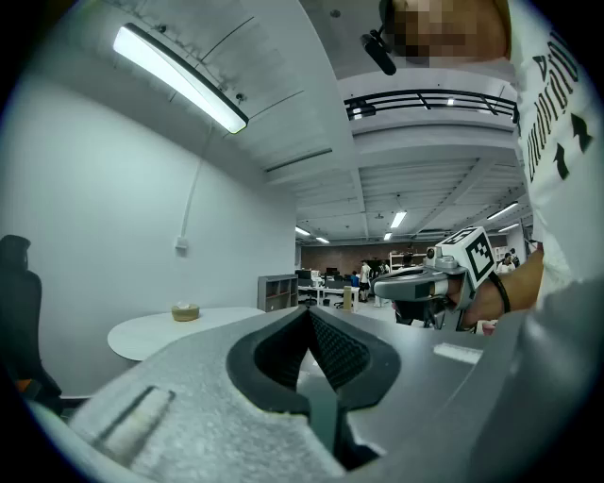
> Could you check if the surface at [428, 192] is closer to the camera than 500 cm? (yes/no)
Yes.
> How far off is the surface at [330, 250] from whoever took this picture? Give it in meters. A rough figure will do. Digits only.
5.87
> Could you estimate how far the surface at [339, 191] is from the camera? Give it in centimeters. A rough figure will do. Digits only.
263
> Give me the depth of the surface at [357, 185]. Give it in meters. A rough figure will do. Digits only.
2.03
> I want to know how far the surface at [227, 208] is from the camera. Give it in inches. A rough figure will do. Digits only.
57
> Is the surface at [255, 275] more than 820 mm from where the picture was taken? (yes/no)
Yes.
